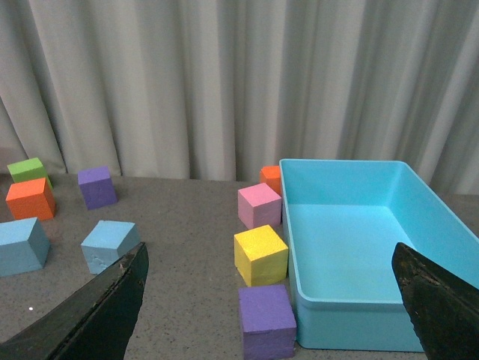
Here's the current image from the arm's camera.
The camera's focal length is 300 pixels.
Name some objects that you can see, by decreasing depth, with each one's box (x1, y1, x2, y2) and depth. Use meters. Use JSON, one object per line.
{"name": "green cube", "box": [7, 158, 52, 189], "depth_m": 0.642}
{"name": "gray curtain", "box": [0, 0, 479, 194], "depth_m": 0.624}
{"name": "orange cube", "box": [260, 166, 282, 196], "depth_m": 0.607}
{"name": "purple cube", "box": [78, 166, 118, 210], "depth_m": 0.597}
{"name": "blue plastic bin", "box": [280, 159, 479, 351], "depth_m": 0.577}
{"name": "orange cube", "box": [6, 178, 55, 220], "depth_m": 0.557}
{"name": "pink cube", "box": [238, 183, 282, 230], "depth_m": 0.517}
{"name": "light blue cube", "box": [0, 218, 50, 277], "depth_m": 0.447}
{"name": "light blue cube", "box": [81, 220, 140, 274], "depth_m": 0.436}
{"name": "yellow cube", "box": [234, 225, 288, 286], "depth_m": 0.407}
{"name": "purple cube", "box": [239, 284, 296, 360], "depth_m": 0.329}

